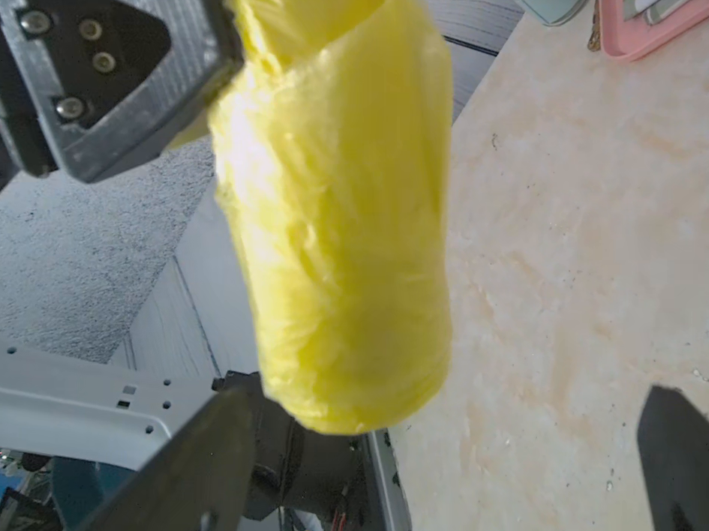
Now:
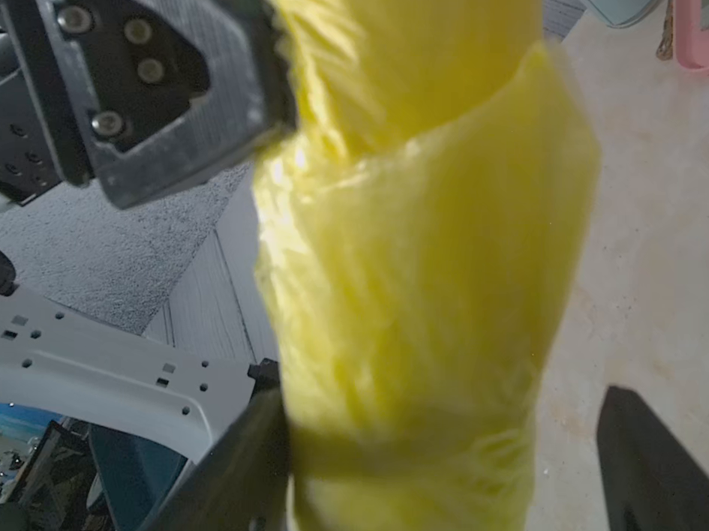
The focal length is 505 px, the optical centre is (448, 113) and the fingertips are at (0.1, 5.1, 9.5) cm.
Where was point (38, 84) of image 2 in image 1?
out of view
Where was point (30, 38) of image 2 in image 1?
out of view
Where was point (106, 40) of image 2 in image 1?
[65, 37]
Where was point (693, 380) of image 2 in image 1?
[630, 335]
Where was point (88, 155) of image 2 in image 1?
[48, 145]
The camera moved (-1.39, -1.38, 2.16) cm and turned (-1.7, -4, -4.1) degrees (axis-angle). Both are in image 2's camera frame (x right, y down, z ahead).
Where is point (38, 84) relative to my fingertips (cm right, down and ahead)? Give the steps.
Same point in image 1: out of view, so can't triangulate
Depth by eye: about 11.6 cm
Right of the camera = (x - centre x) * depth / focal length = (38 - 448) * 11.6 / 505 = -9.4 cm
Down from the camera = (y - centre y) * depth / focal length = (84 - 113) * 11.6 / 505 = -0.7 cm
From the fingertips = (right, down, depth) - fingertips = (-9.4, -0.7, 11.6) - (0.1, 5.1, 9.5) = (-9.5, -5.8, 2.1) cm
Is that point where the fingertips would close? no
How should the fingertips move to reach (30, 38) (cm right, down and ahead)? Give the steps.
Same point in image 1: out of view, so can't triangulate
Depth by eye: about 11.3 cm
Right of the camera = (x - centre x) * depth / focal length = (30 - 448) * 11.3 / 505 = -9.4 cm
Down from the camera = (y - centre y) * depth / focal length = (38 - 113) * 11.3 / 505 = -1.7 cm
From the fingertips = (right, down, depth) - fingertips = (-9.4, -1.7, 11.3) - (0.1, 5.1, 9.5) = (-9.5, -6.8, 1.8) cm
Is that point where the fingertips would close? no
